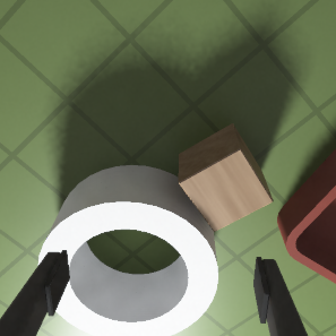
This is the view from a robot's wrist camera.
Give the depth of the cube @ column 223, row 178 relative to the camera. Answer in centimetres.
about 23.9 centimetres
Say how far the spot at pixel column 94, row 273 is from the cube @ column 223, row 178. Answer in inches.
about 5.1 inches
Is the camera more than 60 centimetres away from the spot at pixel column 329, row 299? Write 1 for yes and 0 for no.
0
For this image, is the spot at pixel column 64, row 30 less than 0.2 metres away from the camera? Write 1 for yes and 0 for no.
0
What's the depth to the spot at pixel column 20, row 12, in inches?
about 9.6 inches
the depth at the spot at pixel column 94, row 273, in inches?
about 12.1 inches
